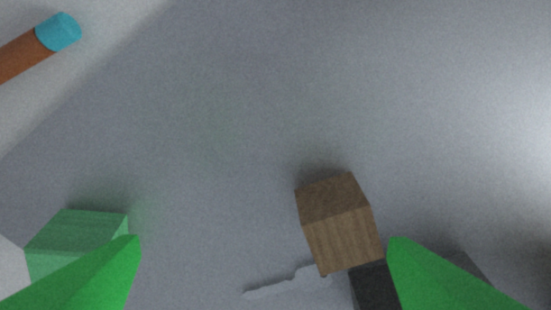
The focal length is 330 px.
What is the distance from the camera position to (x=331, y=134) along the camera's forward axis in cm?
14.6

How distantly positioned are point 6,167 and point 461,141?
206mm

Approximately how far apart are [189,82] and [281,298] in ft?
0.428

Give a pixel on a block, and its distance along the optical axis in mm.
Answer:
(338, 223), 132 mm

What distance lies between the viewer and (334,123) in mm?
144

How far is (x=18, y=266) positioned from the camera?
171mm

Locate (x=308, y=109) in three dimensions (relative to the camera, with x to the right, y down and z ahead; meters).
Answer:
(0.014, -0.020, 0.141)

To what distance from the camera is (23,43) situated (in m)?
0.116

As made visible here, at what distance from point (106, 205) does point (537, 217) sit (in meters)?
0.218

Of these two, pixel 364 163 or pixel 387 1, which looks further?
pixel 364 163

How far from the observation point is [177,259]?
6.76 inches

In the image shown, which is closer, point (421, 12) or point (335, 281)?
point (421, 12)

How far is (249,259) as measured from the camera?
0.174 meters

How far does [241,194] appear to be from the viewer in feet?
0.514

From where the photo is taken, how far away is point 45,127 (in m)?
0.138

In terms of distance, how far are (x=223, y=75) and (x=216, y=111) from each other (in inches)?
0.62

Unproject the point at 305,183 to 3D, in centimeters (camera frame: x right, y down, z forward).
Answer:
(1.4, 1.4, 15.6)
